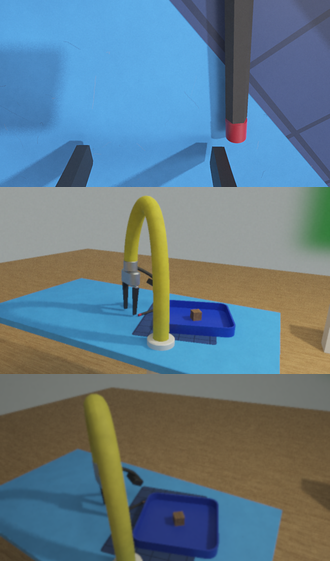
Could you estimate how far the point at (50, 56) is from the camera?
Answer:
That's 11.5 centimeters.
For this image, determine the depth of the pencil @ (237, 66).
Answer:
It's about 10.3 centimeters away.
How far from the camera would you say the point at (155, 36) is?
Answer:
The point at (155, 36) sits about 10.8 centimeters away.
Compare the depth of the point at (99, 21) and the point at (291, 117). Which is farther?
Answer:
The point at (291, 117) is the farther one.
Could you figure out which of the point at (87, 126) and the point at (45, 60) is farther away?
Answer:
The point at (87, 126) is more distant.
